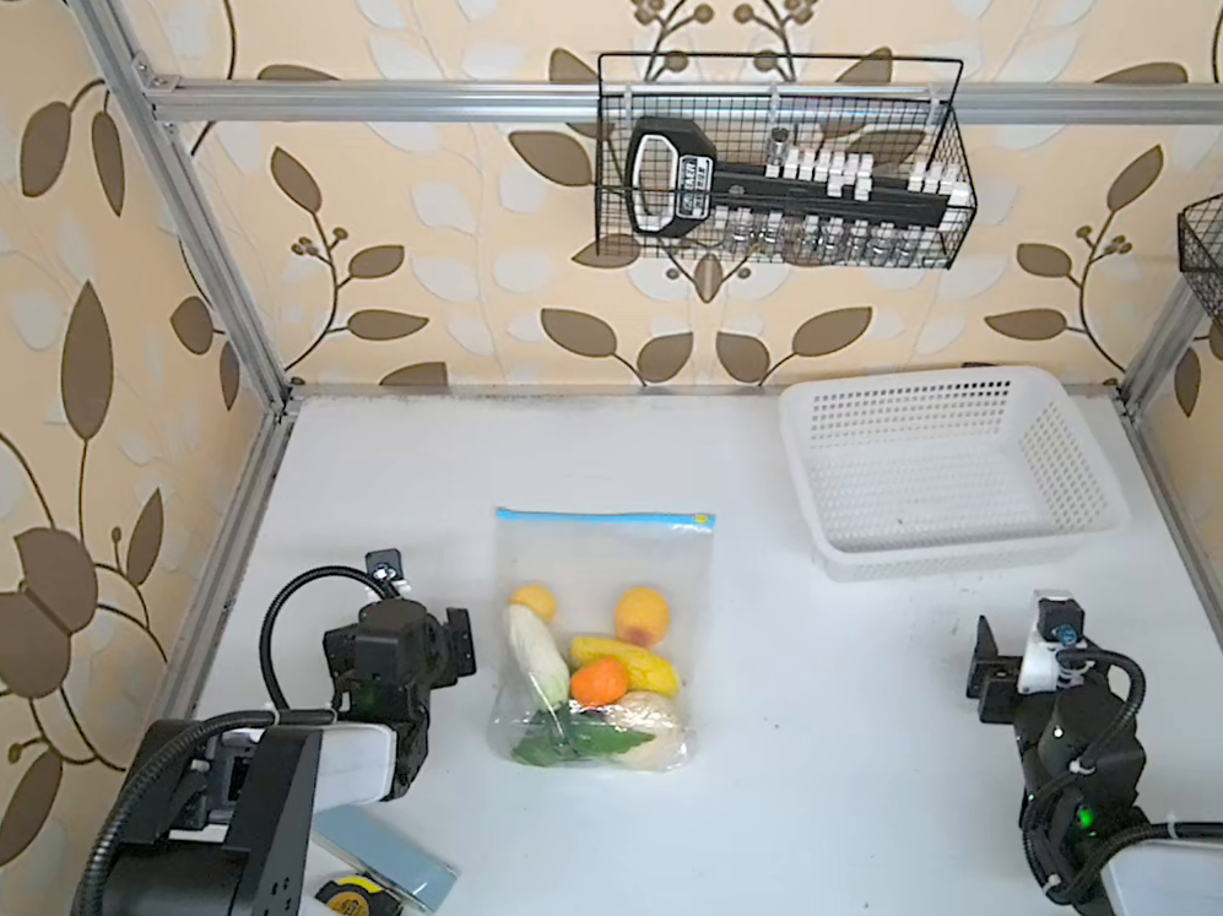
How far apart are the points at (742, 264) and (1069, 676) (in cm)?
61.4
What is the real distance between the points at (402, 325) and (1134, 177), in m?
0.90
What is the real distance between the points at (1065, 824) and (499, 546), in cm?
65.0
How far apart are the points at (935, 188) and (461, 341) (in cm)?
63.8
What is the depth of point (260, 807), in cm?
47.4
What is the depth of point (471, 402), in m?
1.22
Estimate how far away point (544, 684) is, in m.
0.86
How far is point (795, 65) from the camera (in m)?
0.92
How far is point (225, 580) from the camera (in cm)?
107.7
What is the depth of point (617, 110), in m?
0.92
